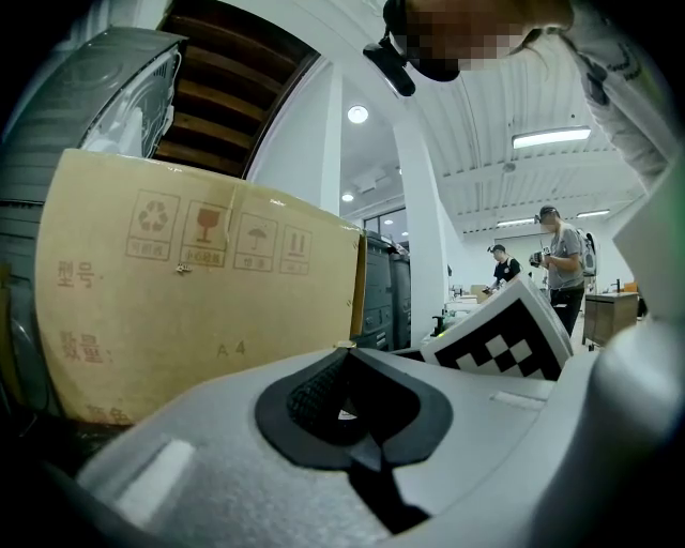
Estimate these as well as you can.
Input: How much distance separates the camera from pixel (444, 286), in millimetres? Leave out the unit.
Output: 981
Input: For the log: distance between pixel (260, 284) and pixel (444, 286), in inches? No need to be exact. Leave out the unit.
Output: 44
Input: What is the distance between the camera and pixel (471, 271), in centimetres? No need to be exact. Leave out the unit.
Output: 430
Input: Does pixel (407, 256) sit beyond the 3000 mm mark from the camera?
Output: Nope.
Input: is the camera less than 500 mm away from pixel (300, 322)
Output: Yep.
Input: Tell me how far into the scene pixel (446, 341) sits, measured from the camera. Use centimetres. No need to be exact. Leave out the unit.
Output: 7
